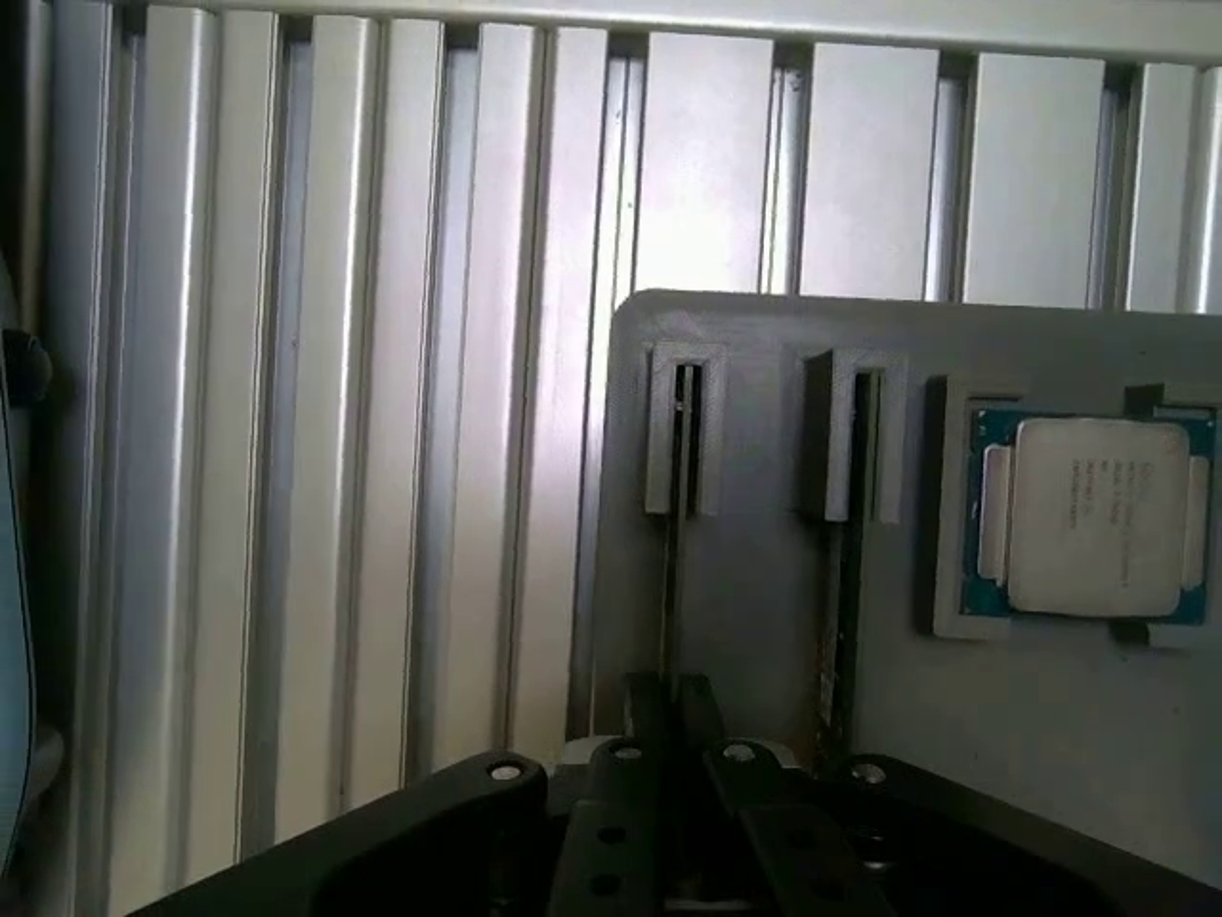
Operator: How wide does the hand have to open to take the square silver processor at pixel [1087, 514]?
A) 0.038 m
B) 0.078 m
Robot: A) 0.038 m
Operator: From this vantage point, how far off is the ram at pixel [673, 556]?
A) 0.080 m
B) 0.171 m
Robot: B) 0.171 m
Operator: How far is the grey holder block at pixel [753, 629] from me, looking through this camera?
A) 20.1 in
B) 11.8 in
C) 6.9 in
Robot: C) 6.9 in
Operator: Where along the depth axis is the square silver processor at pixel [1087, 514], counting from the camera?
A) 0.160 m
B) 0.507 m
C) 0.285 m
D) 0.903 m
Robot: A) 0.160 m
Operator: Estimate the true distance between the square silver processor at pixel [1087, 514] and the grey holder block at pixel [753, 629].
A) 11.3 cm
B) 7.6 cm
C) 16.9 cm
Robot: B) 7.6 cm
